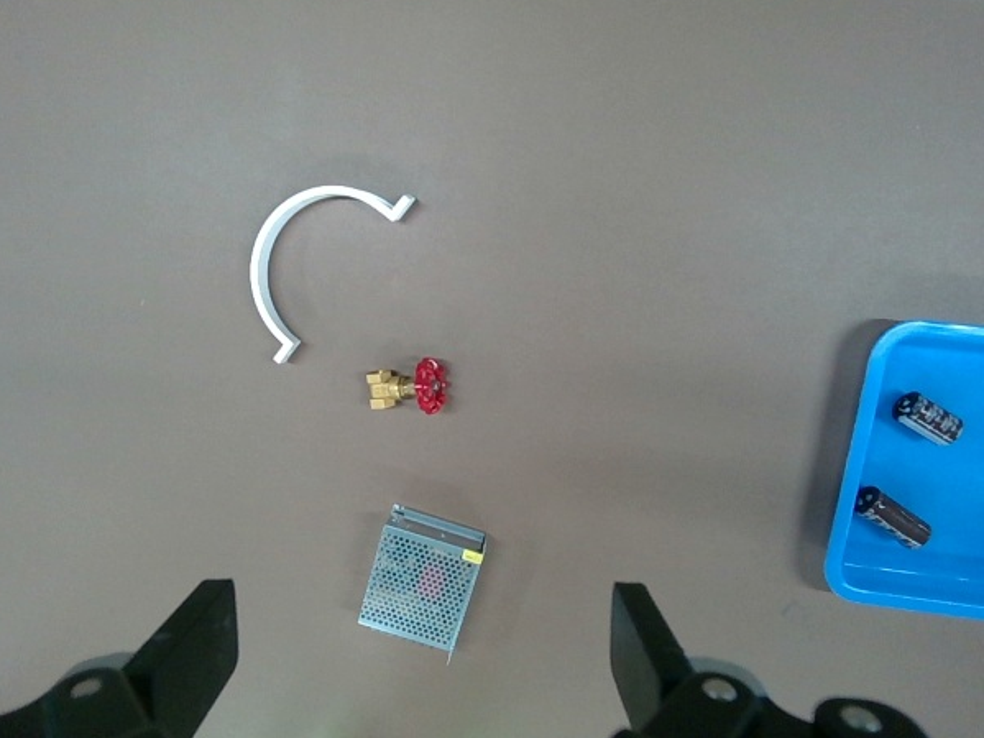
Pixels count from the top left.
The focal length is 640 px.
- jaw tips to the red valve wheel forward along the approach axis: 41.5 cm
